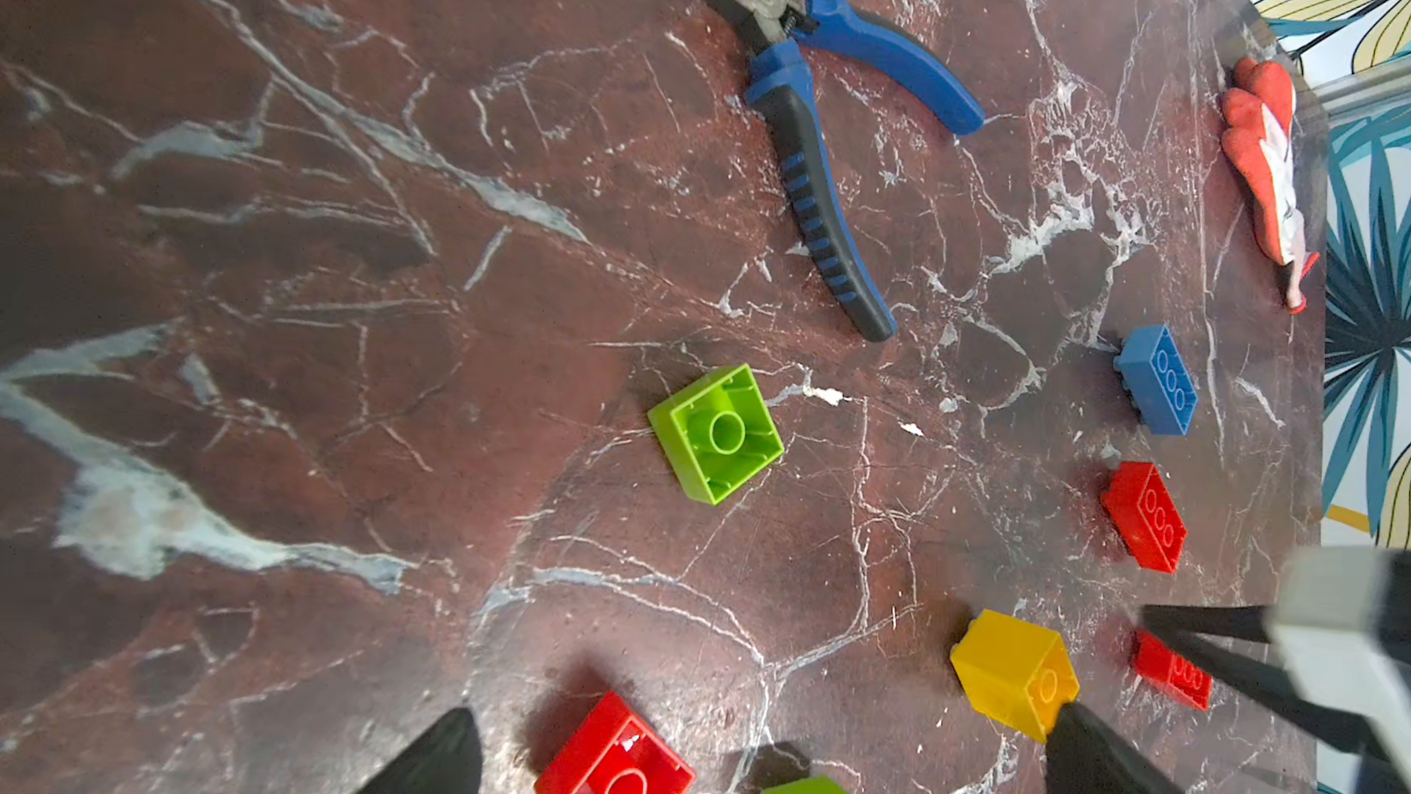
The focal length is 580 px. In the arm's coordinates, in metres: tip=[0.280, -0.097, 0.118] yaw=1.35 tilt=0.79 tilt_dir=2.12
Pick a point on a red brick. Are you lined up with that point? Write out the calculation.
Red brick: at (614, 785)
Spot straight below the gripper: (568, 589)
Error right in the image ≈ 0.010 m
Error up in the image ≈ -0.052 m
Image right, in the arm's axes = (cos(yaw), sin(yaw)) = (cos(1.35), sin(1.35)) = (0.219, 0.976)
Image up, in the arm's axes = (-sin(yaw), cos(yaw)) = (-0.976, 0.219)
Move = error right × image right + error up × image up = 0.010 × (0.219, 0.976) + (-0.052) × (-0.976, 0.219) = (0.053, -0.002) m
Goal = tip + move = (0.280, -0.097) + (0.053, -0.002) = (0.333, -0.099) m
Length of the move = √(0.053² + (-0.002)²) = 0.053 m
Lined up (within 0.02 m)? 0.053 ≥ 0.02, so no
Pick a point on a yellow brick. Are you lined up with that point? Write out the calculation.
Yellow brick: at (1017, 673)
Spot straight below the gripper: (568, 589)
Error right in the image ≈ 0.179 m
Error up in the image ≈ -0.051 m
Image right, in the arm's axes = (cos(yaw), sin(yaw)) = (cos(1.35), sin(1.35)) = (0.219, 0.976)
Image up, in the arm's axes = (-sin(yaw), cos(yaw)) = (-0.976, 0.219)
Move = error right × image right + error up × image up = 0.179 × (0.219, 0.976) + (-0.051) × (-0.976, 0.219) = (0.089, 0.164) m
Goal = tip + move = (0.280, -0.097) + (0.089, 0.164) = (0.369, 0.067) m
Length of the move = √(0.089² + 0.164²) = 0.187 m
Lined up (within 0.02 m)? 0.187 ≥ 0.02, so no
